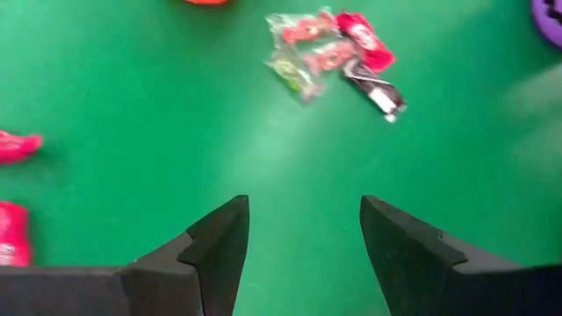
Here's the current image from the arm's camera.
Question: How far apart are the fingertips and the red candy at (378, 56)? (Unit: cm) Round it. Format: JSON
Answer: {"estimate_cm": 29}

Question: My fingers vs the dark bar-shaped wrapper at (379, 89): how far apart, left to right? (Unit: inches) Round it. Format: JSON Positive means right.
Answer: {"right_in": 4}

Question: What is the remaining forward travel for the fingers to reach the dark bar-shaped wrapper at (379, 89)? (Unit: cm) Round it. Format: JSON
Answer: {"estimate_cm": 24}

